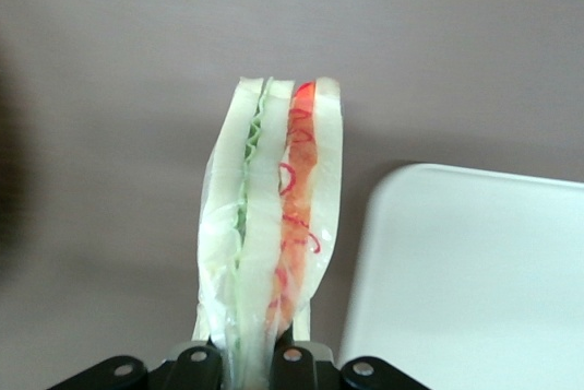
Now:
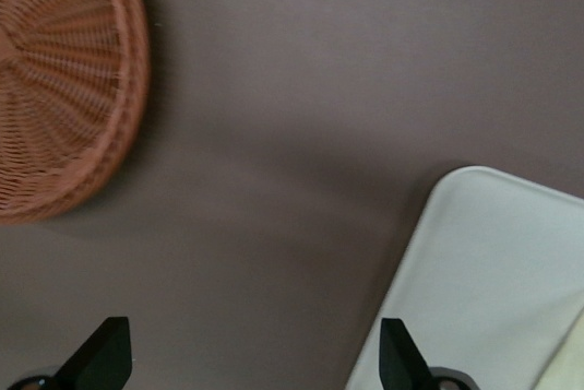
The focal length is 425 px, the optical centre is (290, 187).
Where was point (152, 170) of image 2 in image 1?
[34, 247]
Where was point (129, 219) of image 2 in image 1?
[21, 310]
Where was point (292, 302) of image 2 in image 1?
hidden
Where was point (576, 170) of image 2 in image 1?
[526, 143]
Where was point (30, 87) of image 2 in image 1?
out of view
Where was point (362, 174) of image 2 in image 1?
hidden
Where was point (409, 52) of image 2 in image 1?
[308, 45]
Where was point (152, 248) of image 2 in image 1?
[59, 338]
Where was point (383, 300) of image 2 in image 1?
[346, 336]
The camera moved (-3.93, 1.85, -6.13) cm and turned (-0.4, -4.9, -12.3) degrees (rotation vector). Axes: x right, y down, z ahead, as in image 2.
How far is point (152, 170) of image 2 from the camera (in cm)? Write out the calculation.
Same point in image 1: (34, 247)
Lens distortion: small
Without the rotation = (34, 247) rotated by (0.4, 4.9, 12.3) degrees = (75, 192)
Disparity in x = 75 - 152 = -77 px
Pixels from centre = 75 - 290 = -215 px
Depth = (focal length × move right - pixels from centre × move ahead) / disparity = (425 × (-3.93) - (-215) × (-6.13)) / (-77) = (-1670.25 - 1317.95) / (-77) = -2988.2 / (-77) = 38.8 cm
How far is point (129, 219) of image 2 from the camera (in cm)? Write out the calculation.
Same point in image 1: (21, 310)
Lens distortion: small
Without the rotation = (21, 310) rotated by (0.4, 4.9, 12.3) degrees = (51, 248)
Disparity in x = 51 - 129 = -78 px
Pixels from centre = 51 - 290 = -239 px
Depth = (focal length × move right - pixels from centre × move ahead) / disparity = (425 × (-3.93) - (-239) × (-6.13)) / (-78) = (-1670.25 - 1465.07) / (-78) = -3135.32 / (-78) = 40.2 cm
